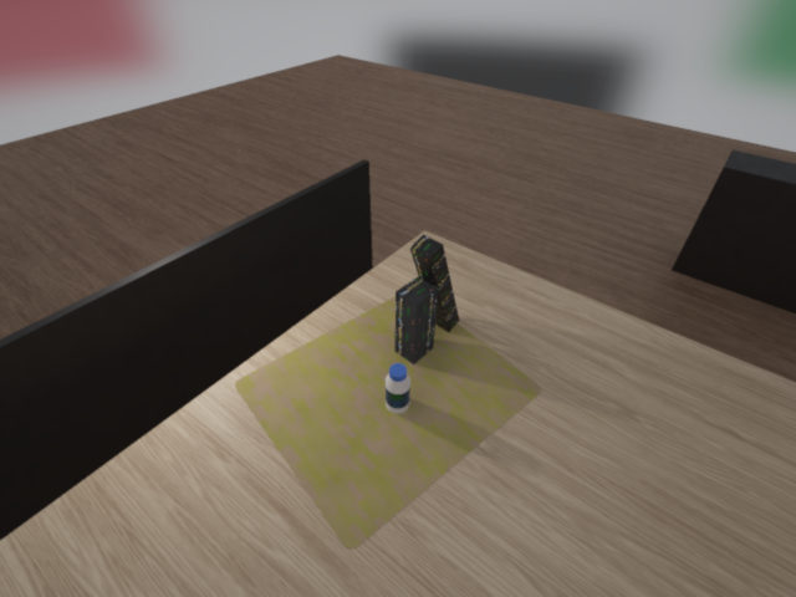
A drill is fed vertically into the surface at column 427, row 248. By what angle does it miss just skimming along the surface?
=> About 69°.
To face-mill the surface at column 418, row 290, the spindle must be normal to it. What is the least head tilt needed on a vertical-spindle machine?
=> About 0°.
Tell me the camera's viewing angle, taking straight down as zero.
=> About 49°.
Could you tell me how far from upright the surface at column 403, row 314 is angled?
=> About 0°.
